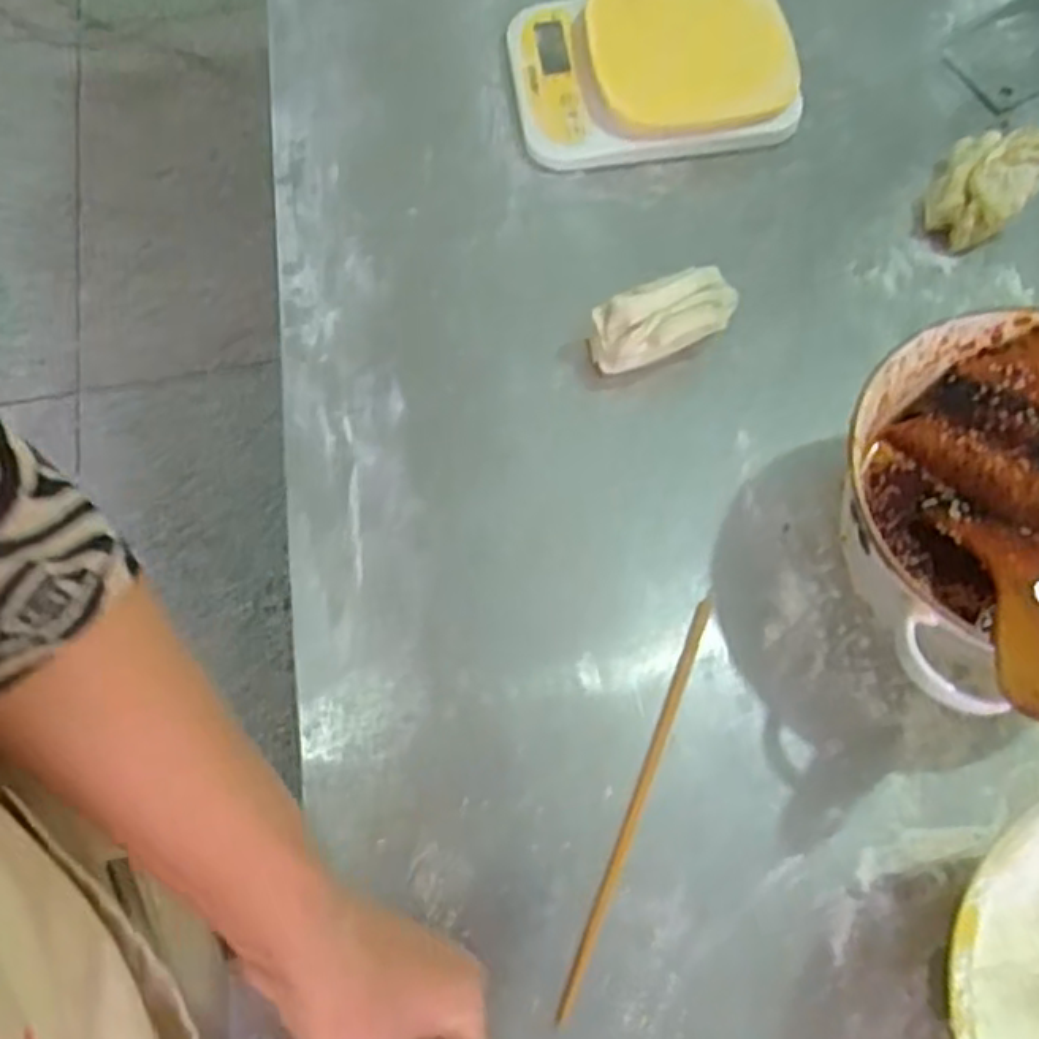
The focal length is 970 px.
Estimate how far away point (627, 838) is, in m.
0.531
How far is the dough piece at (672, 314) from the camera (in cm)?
62.0
